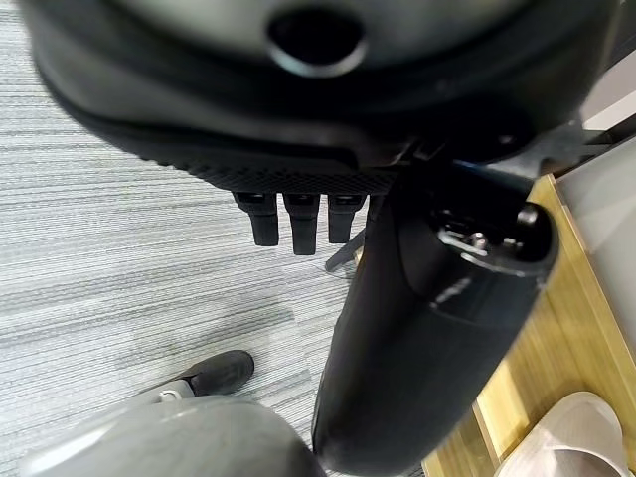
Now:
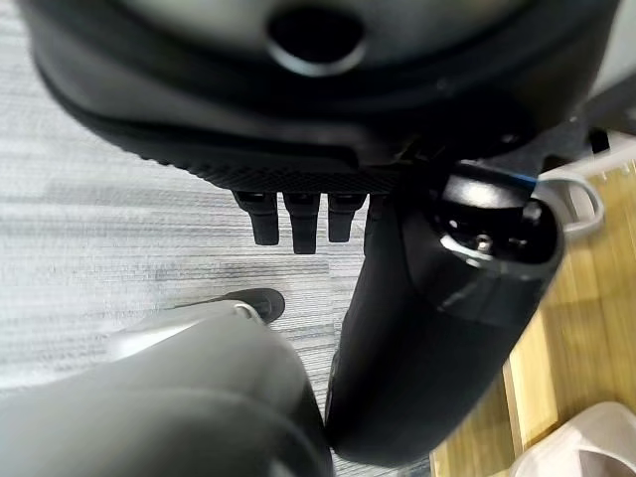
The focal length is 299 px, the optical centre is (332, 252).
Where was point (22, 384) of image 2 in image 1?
out of view
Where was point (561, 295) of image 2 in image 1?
hidden
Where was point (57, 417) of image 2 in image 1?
out of view
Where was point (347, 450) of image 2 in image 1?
on the gripper
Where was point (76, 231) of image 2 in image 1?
[27, 337]
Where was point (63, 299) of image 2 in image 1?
[24, 410]
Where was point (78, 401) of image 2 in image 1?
out of view
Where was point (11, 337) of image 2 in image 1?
out of view
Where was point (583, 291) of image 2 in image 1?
hidden
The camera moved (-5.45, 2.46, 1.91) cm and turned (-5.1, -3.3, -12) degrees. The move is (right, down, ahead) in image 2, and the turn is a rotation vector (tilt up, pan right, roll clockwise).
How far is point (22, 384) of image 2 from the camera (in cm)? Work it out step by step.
Match in image 1: out of view, so can't triangulate
Estimated depth ≈ 43.8 cm
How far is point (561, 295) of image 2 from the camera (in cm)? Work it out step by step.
Match in image 1: hidden, so can't triangulate
Estimated depth ≈ 40.2 cm
